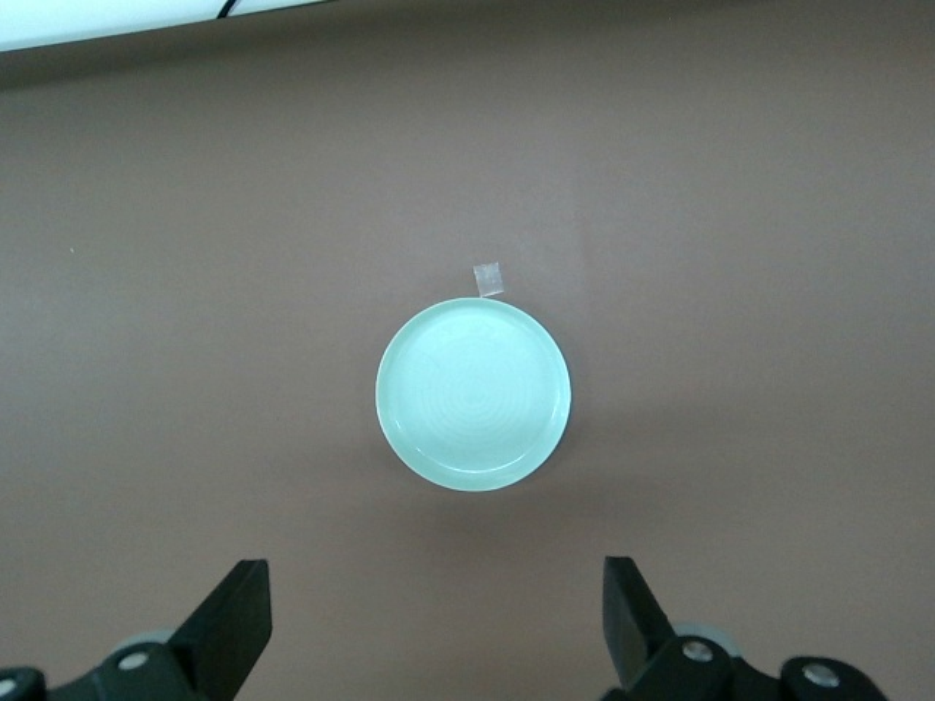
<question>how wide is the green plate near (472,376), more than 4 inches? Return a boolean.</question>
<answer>true</answer>
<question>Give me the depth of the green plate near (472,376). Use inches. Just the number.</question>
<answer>21.5</answer>
